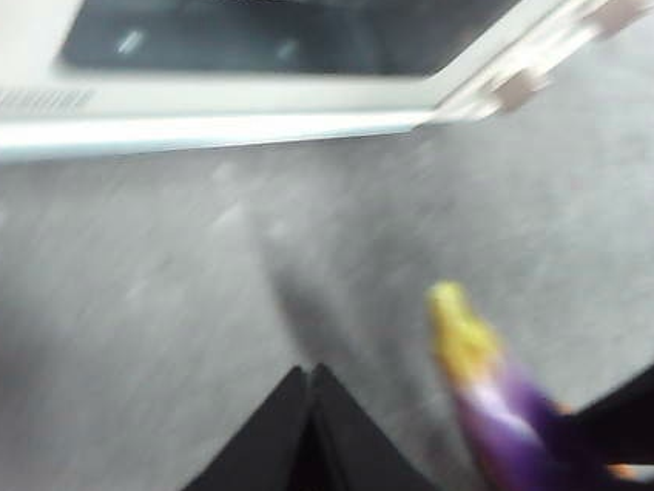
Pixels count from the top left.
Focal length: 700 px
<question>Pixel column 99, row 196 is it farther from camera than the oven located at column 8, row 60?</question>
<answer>yep</answer>
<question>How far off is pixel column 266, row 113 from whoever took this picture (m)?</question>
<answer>Close to 0.374 m.</answer>
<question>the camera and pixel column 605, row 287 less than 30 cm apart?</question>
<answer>nope</answer>
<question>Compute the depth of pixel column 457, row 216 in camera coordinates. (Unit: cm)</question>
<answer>I'd estimate 48.7 cm.</answer>
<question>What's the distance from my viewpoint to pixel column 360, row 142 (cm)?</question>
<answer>Somewhere near 46.5 cm.</answer>
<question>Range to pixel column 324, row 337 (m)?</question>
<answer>I'd say 0.380 m.</answer>
